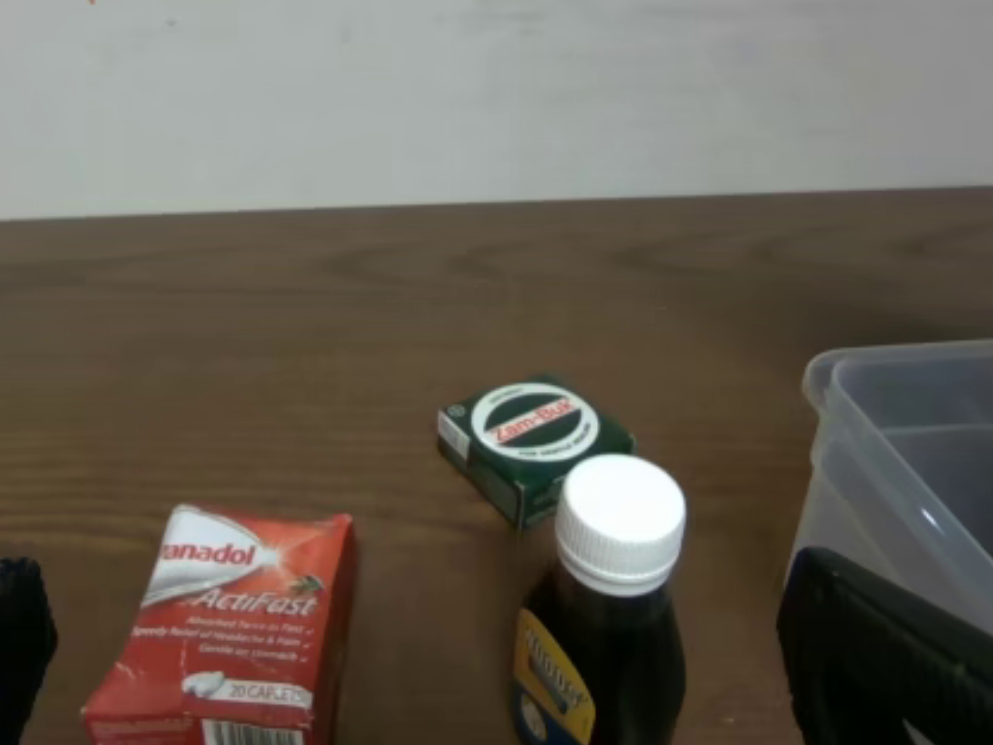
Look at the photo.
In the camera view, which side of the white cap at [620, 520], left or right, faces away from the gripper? Right.
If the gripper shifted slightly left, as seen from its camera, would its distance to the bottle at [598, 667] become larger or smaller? Larger.
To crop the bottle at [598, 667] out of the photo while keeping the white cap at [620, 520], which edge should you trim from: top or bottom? Bottom.
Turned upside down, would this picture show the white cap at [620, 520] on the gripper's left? Yes.
